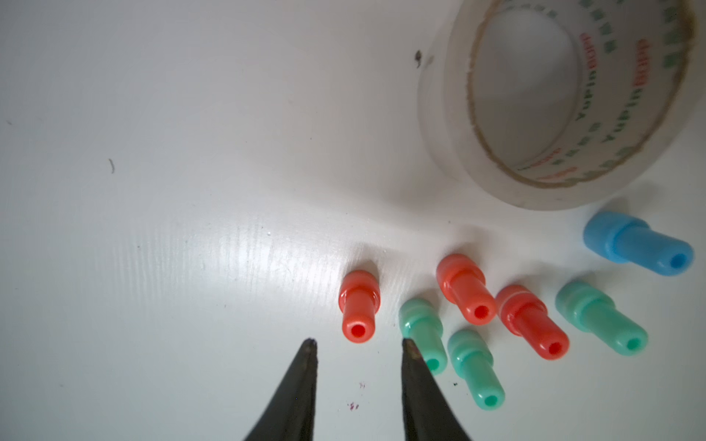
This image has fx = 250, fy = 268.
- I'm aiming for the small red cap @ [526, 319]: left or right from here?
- right
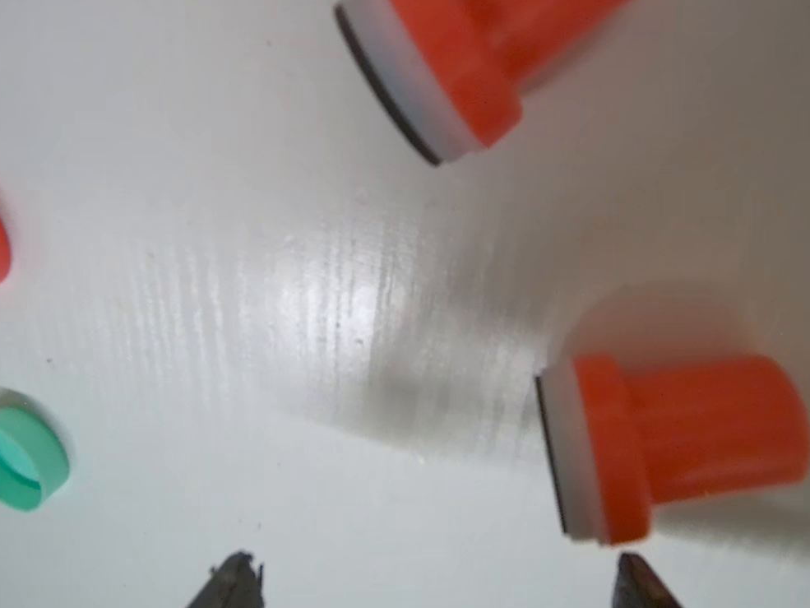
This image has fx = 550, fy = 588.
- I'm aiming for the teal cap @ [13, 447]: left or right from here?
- left
